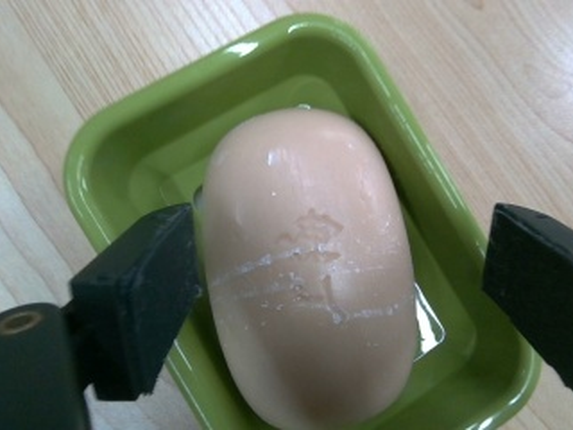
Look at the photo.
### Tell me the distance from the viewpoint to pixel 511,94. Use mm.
Roughly 148 mm

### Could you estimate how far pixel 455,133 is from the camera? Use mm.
Roughly 146 mm

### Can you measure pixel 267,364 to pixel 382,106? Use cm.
Roughly 7.4 cm

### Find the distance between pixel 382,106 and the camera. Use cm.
Roughly 10.9 cm

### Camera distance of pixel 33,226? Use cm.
Roughly 13.8 cm

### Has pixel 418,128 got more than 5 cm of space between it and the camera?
Yes

